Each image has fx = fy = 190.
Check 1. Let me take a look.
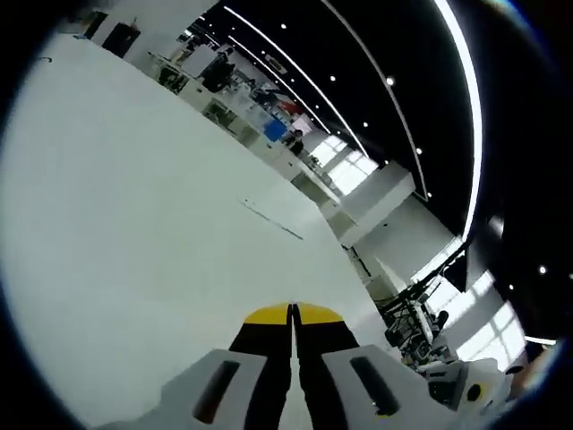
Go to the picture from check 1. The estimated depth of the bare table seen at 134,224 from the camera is 0.21 m.
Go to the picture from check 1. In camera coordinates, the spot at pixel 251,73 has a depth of 4.34 m.
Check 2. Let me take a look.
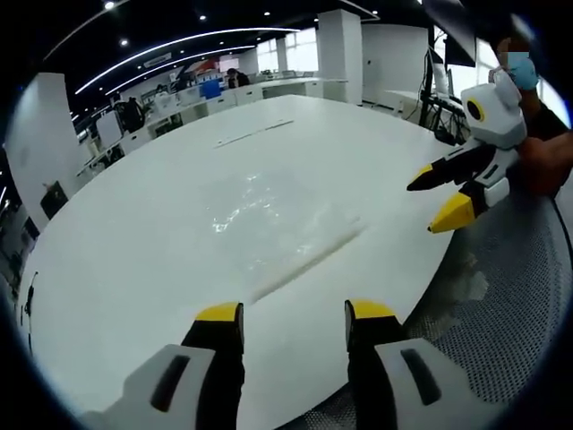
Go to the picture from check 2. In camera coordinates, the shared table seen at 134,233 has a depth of 0.28 m.
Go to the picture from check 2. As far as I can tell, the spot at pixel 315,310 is 0.18 m from the camera.
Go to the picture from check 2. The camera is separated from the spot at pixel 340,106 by 0.81 m.
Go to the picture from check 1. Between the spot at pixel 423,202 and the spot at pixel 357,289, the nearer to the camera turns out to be the spot at pixel 357,289.
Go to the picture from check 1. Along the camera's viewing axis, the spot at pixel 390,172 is 4.01 m out.
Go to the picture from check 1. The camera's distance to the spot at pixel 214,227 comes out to 0.37 m.
